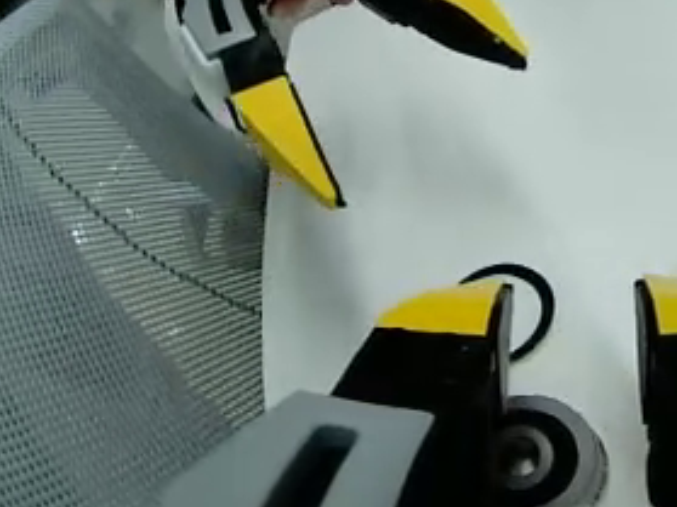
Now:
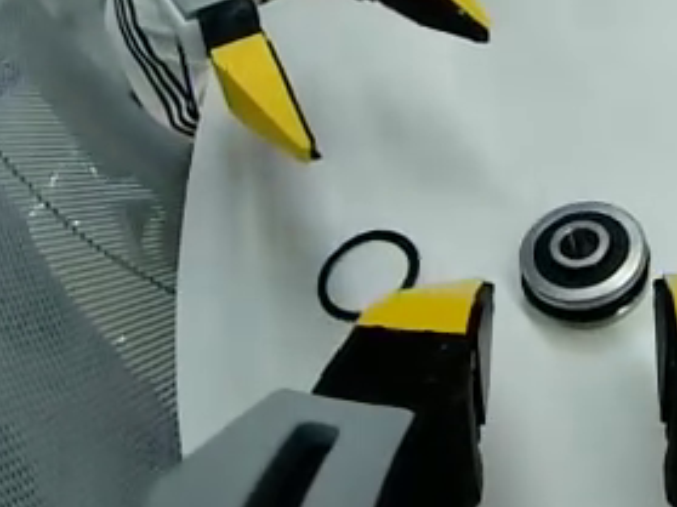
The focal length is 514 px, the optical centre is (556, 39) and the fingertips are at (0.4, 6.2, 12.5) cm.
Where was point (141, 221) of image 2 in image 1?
[203, 222]
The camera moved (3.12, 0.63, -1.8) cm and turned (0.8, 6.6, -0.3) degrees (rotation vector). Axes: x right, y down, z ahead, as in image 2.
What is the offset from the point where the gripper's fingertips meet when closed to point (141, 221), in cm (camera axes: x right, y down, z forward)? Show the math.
Same point in image 1: (203, 222)
Lens distortion: too large to triangulate
Depth ≈ 19.9 cm
Right of the camera ≈ -22.7 cm
Down from the camera ≈ 10.0 cm
Offset = (right, down, depth) − fingertips = (-22.7, 10.0, 19.9) − (0.4, 6.2, 12.5) = (-23.1, 3.8, 7.4) cm
Between the fingers? no
